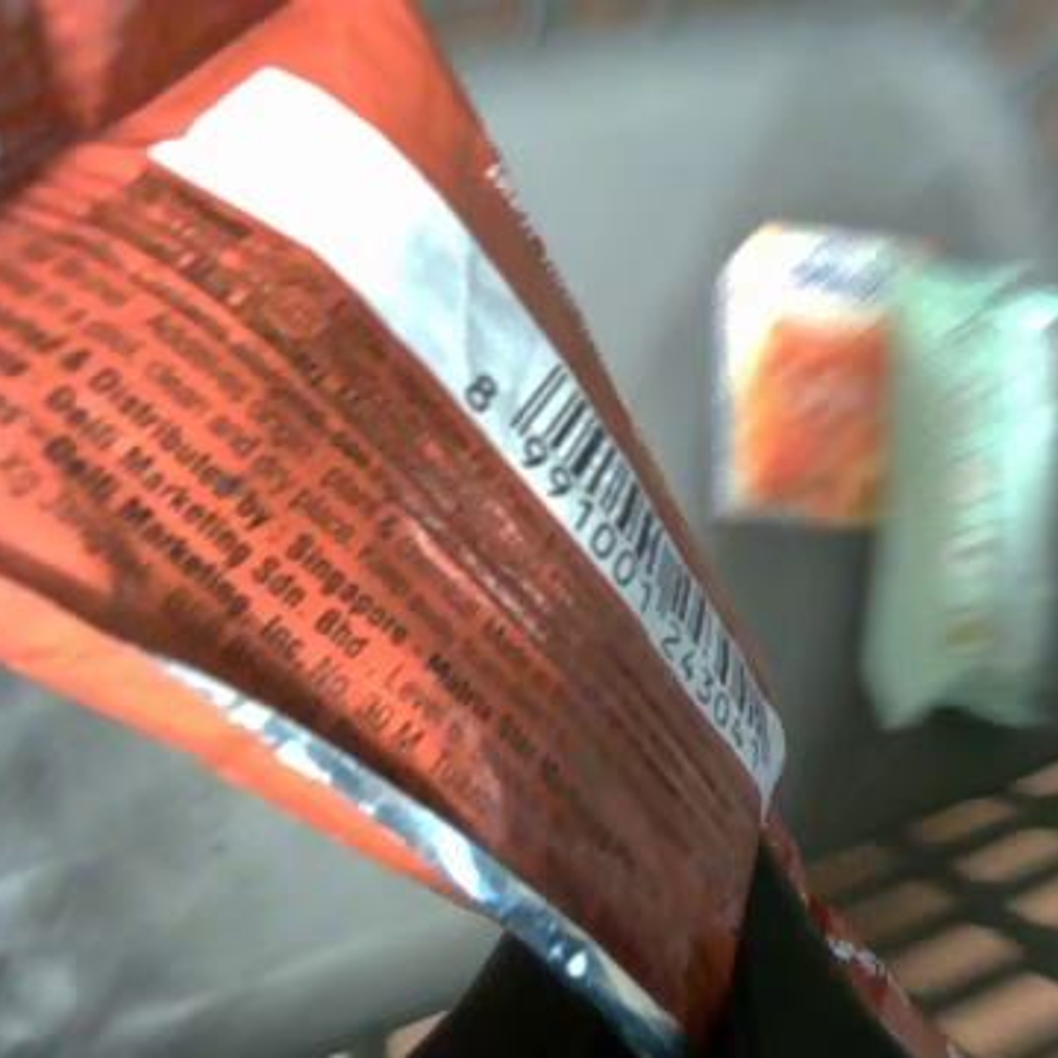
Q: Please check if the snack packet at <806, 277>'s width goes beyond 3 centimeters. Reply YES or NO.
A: YES
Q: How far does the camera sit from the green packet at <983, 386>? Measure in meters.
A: 0.253
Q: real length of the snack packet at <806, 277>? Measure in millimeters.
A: 75
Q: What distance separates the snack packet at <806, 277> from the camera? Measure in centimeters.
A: 24.8
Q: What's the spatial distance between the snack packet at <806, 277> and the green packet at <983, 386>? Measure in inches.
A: 2.2
